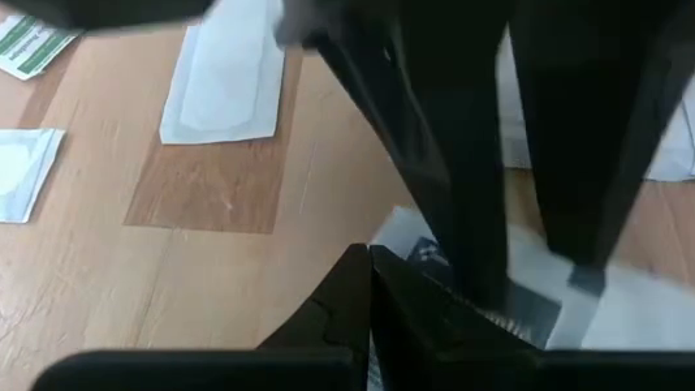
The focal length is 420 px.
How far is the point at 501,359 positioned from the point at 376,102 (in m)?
0.050

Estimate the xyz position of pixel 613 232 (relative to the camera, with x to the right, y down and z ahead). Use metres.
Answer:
(0.061, 0.008, 0.099)

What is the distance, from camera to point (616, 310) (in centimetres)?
10.5

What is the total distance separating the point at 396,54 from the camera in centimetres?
6.6

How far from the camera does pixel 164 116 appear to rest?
0.457 feet

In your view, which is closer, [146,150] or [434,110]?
[434,110]

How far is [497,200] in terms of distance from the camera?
0.288 ft

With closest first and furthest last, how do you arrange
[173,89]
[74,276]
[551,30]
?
[551,30] < [74,276] < [173,89]

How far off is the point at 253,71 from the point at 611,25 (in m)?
0.105

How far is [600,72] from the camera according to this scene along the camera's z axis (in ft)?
0.271

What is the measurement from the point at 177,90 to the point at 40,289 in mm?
74

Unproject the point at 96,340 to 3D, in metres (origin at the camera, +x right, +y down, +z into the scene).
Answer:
(-0.067, 0.039, 0.110)

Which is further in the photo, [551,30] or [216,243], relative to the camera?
[216,243]

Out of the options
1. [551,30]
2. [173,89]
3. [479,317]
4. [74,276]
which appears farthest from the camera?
[173,89]

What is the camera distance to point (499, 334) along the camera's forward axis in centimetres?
6.4

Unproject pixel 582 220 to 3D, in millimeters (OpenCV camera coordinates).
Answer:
(53, 6, 97)

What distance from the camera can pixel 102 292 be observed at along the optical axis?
0.379ft

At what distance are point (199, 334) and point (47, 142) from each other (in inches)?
3.47

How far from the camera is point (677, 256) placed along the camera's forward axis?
0.109 meters

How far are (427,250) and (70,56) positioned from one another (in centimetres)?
14.9

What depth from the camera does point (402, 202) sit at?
0.120 metres

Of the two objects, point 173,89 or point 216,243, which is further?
point 173,89

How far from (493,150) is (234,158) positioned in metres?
0.080
